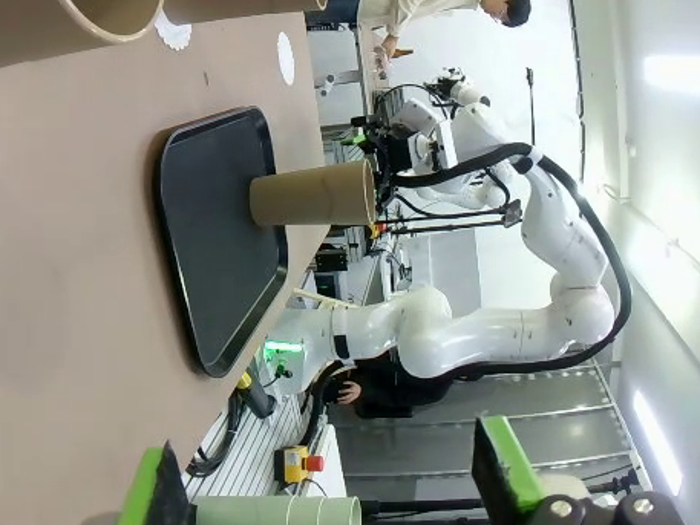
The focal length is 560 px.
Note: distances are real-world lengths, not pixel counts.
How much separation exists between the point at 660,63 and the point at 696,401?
2.045 meters

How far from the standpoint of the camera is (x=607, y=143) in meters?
3.888

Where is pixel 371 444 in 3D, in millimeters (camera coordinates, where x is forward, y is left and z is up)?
(3909, -160, -1335)

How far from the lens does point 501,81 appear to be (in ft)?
11.476

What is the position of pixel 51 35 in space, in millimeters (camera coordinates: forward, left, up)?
(147, 95, 71)

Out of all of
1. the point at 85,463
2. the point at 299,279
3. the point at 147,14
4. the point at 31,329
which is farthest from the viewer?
the point at 299,279

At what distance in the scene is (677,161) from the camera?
9.400ft

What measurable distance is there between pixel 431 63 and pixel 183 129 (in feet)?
10.560

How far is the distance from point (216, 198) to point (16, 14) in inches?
18.37

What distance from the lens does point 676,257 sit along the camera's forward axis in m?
2.964

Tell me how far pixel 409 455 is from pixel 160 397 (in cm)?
360.9

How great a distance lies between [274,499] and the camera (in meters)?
0.761

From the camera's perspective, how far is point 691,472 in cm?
267.5

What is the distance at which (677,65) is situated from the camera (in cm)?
269.1

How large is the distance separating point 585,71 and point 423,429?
2920 mm

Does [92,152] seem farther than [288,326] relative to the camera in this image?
No

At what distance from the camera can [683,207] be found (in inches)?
111.84

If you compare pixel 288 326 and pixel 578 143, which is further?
pixel 578 143

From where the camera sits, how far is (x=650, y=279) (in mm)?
3372

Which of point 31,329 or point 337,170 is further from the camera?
point 337,170

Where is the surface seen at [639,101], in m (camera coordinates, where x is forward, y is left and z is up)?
(3.326, -1.992, 1.075)

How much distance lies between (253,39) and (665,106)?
3121 millimetres

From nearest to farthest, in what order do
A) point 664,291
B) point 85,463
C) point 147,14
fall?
point 147,14, point 85,463, point 664,291
